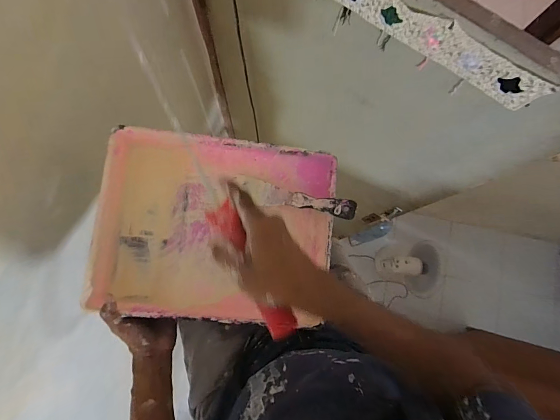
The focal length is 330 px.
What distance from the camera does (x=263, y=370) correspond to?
425mm

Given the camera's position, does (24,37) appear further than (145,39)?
No

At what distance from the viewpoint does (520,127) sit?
58.0cm

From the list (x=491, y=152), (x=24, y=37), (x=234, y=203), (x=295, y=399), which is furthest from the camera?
(x=491, y=152)

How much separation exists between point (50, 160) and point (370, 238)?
1.906 m

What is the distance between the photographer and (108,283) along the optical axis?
0.516 metres

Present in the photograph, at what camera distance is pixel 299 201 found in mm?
517

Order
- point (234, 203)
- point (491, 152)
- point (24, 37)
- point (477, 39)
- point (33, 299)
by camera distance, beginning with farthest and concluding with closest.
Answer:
point (491, 152), point (33, 299), point (477, 39), point (24, 37), point (234, 203)

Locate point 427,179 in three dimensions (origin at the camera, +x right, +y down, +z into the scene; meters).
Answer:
(0.416, -0.085, 0.926)

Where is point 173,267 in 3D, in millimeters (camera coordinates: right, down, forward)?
(-173, 93, 535)

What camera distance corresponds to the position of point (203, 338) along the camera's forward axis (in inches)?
19.53

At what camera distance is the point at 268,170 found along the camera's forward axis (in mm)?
554

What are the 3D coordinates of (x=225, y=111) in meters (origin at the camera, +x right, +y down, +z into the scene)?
(-0.237, -0.431, 1.439)

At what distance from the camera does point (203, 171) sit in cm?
55.2

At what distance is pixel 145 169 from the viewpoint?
545 mm

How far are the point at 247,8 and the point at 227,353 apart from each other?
0.712 metres

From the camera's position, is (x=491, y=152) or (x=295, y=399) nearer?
(x=295, y=399)

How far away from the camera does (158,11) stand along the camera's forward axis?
28.27 inches

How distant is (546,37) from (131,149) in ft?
3.051

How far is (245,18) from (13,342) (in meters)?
0.788

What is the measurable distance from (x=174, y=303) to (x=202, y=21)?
809 millimetres

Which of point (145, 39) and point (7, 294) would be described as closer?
point (7, 294)

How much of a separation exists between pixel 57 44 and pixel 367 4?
477 millimetres
